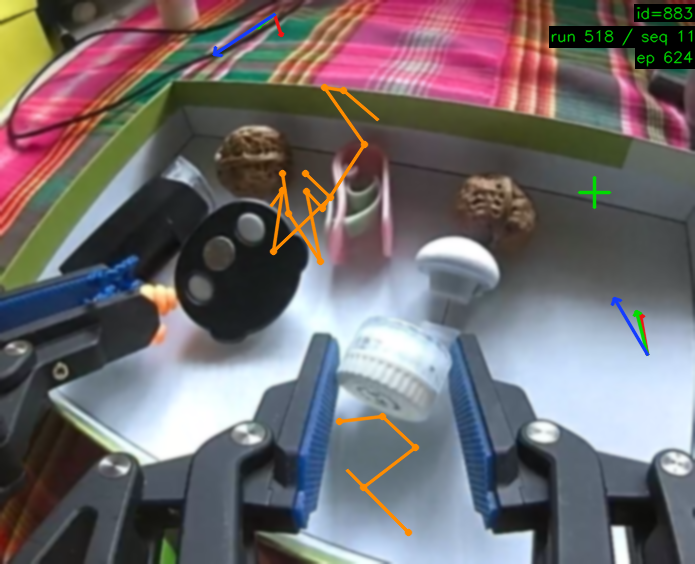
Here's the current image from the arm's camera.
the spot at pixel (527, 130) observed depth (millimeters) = 143
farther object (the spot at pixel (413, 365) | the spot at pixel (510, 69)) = spot at pixel (510, 69)
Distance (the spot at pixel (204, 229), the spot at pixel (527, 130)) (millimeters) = 115
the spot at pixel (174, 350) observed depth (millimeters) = 148
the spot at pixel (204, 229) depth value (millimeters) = 139
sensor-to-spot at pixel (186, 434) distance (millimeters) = 131
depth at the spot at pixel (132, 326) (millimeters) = 123
